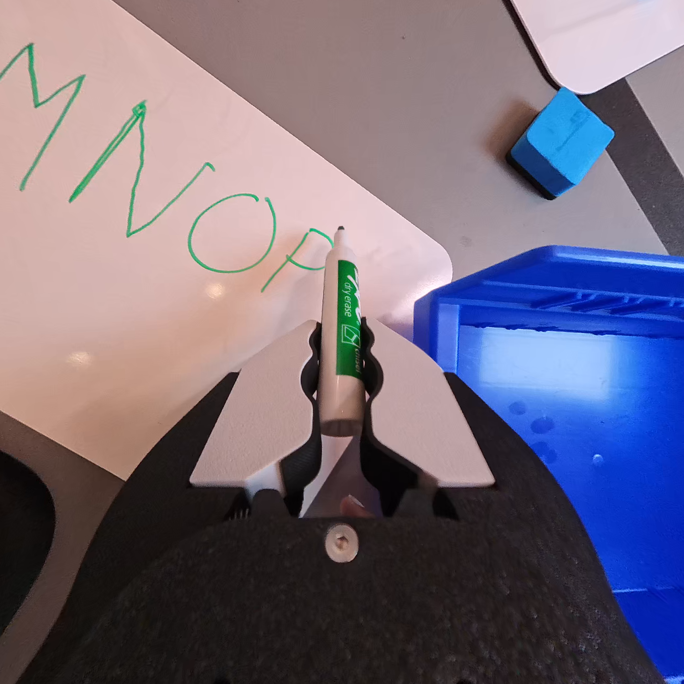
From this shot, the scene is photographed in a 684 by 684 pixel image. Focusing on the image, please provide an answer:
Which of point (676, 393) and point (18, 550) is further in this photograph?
point (676, 393)

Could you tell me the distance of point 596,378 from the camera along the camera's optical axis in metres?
0.208

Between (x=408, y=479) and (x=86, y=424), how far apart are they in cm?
18.9

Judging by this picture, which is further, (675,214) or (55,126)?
(675,214)

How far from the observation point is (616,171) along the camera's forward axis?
0.217 meters

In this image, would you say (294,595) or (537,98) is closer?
(294,595)

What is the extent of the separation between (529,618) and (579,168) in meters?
0.251

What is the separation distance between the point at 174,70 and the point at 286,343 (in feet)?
0.650

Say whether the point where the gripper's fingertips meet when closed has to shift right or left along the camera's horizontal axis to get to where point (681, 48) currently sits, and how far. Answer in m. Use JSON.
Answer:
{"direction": "right", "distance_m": 0.269}

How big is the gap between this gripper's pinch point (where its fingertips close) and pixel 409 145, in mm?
144

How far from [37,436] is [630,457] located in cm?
38.6

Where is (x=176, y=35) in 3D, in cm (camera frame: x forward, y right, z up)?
(17.7, -10.3, 19.0)

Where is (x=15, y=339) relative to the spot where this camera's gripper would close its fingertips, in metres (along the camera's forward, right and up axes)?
(0.016, -0.182, -0.007)

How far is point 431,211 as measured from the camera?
197 millimetres

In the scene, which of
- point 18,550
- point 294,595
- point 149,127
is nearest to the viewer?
point 294,595

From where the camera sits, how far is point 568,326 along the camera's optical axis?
0.629 feet

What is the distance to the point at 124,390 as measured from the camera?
167 millimetres

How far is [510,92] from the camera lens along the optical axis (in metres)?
0.207

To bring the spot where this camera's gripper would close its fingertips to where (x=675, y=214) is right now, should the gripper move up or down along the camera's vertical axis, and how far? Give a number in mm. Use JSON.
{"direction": "up", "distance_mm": 91}

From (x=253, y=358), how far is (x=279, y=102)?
0.593 ft

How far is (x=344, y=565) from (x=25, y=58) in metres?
0.295

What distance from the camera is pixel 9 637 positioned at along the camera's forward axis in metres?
0.157

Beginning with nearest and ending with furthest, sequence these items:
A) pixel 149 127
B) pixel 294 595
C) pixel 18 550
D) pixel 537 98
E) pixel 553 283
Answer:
pixel 294 595 → pixel 553 283 → pixel 18 550 → pixel 149 127 → pixel 537 98

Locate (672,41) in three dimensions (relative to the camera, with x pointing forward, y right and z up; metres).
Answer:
(0.222, 0.256, 0.233)

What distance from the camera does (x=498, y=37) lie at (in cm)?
20.7

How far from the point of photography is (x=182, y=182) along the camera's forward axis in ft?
0.574

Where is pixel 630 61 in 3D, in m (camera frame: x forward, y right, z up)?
(0.217, 0.218, 0.213)
